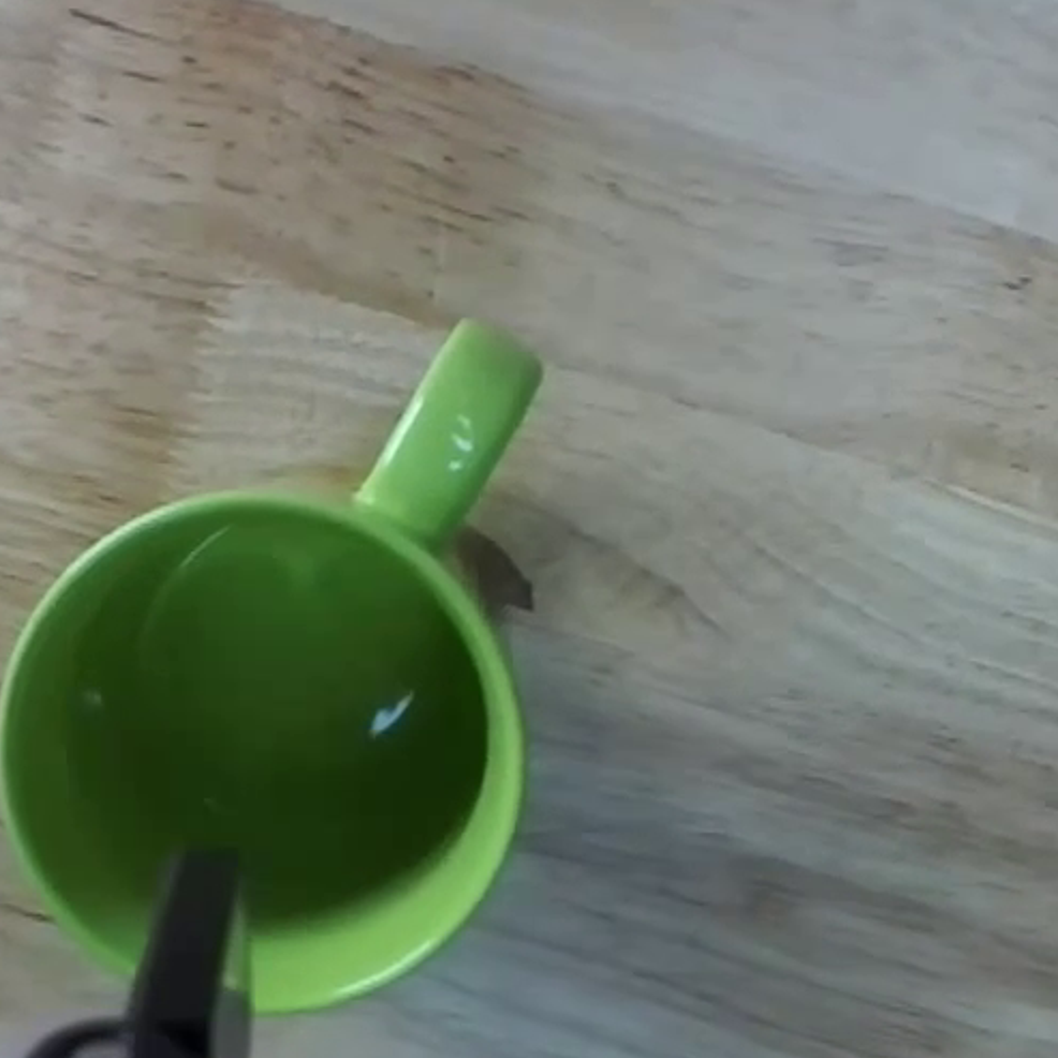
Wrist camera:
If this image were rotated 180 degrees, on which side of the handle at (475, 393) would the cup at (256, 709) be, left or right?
right
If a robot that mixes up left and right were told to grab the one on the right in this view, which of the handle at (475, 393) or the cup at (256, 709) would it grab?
the cup
